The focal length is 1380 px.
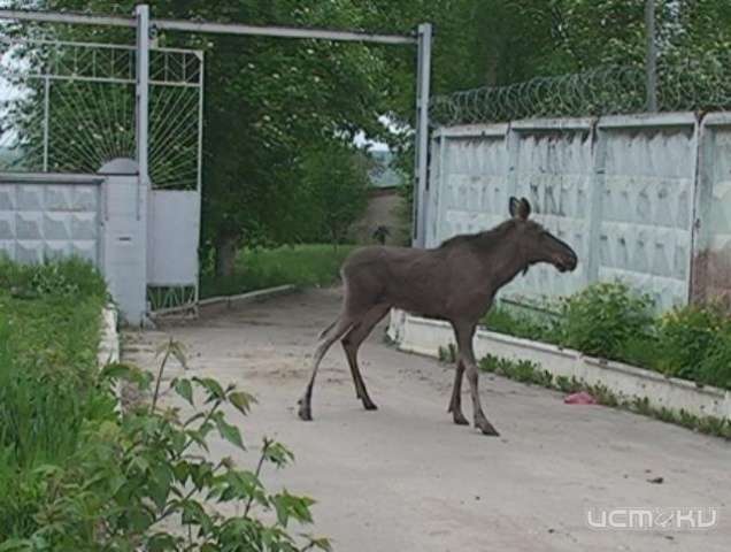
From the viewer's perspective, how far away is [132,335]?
56.6ft

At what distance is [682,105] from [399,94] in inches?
519

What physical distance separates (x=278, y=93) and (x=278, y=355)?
8.60m

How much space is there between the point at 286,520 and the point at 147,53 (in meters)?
14.8

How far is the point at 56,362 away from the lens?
7461mm

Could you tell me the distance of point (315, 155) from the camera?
29.7 m

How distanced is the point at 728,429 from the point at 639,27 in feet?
46.4

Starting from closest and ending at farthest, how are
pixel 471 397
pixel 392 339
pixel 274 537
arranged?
1. pixel 274 537
2. pixel 471 397
3. pixel 392 339

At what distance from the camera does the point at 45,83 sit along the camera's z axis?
19516 mm

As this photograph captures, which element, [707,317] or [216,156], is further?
[216,156]

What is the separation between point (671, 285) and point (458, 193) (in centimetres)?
526

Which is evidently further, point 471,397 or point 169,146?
point 169,146

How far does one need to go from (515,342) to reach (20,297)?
5.01 m

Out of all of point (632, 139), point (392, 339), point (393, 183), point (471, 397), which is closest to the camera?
point (471, 397)

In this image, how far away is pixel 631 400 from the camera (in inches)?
448

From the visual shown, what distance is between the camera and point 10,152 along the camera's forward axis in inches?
894

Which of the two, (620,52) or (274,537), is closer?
(274,537)

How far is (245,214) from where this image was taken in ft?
81.6

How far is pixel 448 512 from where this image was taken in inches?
295

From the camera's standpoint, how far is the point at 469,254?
10844mm

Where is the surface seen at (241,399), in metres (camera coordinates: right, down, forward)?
(-0.42, 0.42, 4.64)

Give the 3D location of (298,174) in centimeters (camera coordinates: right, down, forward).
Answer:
(-127, -192, 2608)

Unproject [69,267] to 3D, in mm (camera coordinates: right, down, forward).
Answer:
(-3473, -101, 16203)
